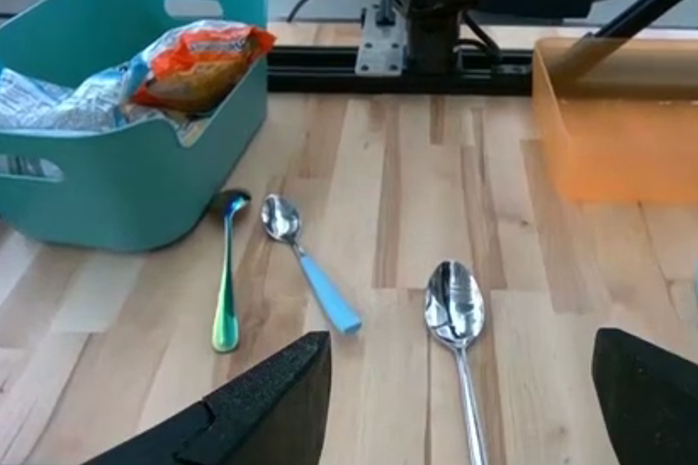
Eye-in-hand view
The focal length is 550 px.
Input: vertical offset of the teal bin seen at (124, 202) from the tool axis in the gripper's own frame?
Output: 3.9 cm down
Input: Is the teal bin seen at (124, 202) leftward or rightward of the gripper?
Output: left
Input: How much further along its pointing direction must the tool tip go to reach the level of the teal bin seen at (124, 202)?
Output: 27.0 cm
